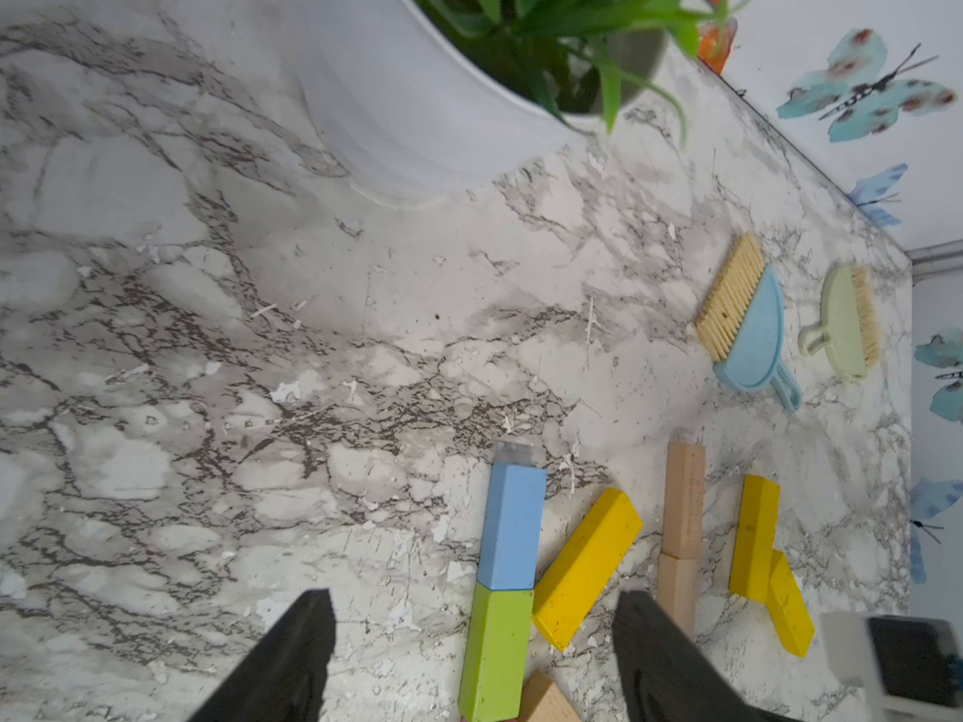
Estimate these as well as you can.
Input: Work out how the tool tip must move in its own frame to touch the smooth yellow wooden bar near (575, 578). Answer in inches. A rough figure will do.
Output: It's 2 in right, 5 in down and 4 in forward in the gripper's frame.
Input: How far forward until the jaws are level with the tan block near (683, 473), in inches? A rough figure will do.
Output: 7 in in the pointing direction.
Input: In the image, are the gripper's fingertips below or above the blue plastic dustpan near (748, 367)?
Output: The gripper's fingertips appear below the blue plastic dustpan near (748, 367) in the image.
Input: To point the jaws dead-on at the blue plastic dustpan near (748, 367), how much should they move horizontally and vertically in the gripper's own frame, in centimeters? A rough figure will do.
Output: To line the gripper up with the blue plastic dustpan near (748, 367) in its own frame, it should move 24 cm right and 9 cm down.
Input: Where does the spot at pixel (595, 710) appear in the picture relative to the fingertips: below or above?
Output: In the picture, the spot at pixel (595, 710) is below the fingertips.
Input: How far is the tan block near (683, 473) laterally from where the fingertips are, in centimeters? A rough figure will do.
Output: 15 cm right, approximately.
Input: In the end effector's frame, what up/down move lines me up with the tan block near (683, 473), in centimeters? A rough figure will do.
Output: The TCP, moving up or down in the gripper's own frame to center on the tan block near (683, 473), needs to go 12 cm down.
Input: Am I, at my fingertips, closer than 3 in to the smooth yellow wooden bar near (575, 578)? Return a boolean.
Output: False
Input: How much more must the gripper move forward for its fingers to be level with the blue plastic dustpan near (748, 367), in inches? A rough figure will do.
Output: 11 in in the pointing direction.
